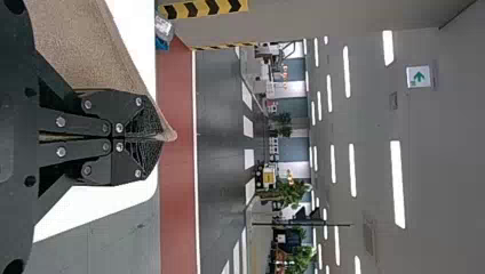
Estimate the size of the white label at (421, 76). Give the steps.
Physical span ≈ 22.5 cm
Opposite edges: (408, 77), (430, 76)
Span in pixels = sqrt((430 - 408)^2 + (77 - 76)^2) = 22 px
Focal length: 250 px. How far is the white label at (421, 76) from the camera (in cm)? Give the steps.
Depth = focal length * physical span / span in pixels = 250 * 22.5 / 22 = 255.7 cm
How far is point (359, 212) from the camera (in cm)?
556.0
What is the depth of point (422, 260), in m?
3.020
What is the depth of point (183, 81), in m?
2.786
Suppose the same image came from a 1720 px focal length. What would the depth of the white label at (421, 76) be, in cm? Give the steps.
Depth = focal length * physical span / span in pixels = 1720 * 22.5 / 22 = 1759.1 cm
